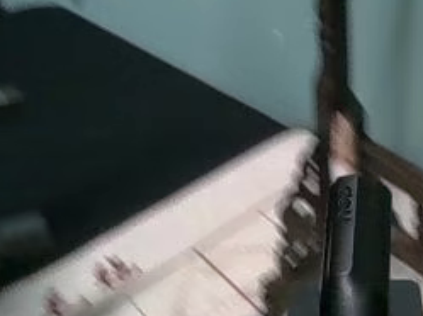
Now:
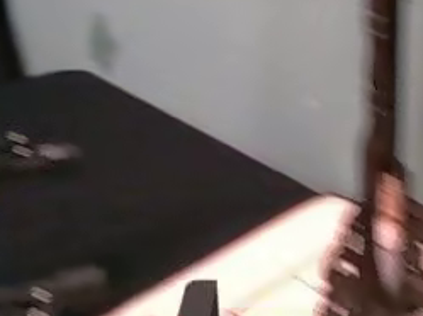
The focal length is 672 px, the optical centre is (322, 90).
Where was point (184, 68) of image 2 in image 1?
[149, 1]
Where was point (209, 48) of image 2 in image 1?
out of view
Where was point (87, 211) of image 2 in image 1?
[54, 150]
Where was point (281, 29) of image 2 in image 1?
out of view
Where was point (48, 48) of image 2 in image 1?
out of view
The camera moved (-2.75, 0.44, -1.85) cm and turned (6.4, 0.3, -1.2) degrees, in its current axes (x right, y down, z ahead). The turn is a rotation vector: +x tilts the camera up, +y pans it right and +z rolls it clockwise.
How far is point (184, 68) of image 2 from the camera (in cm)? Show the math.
In image 1: (149, 1)
Lens distortion: small
With the camera's turn undone = (149, 1) rotated by (-6.4, -0.3, 1.2) degrees = (148, 73)
Parallax in x = 148 - 184 = -36 px
Pixels from centre = 148 - 322 = -174 px
Depth = (focal length × move right - pixels from centre × move ahead) / parallax = (672 × (-2.75) - (-174) × (-1.85)) / (-36) = (-1848 - 321.9) / (-36) = -2169.9 / (-36) = 60.3 cm
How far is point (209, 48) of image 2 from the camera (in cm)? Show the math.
In image 1: out of view, so can't triangulate
Depth by eye ≈ 56.1 cm
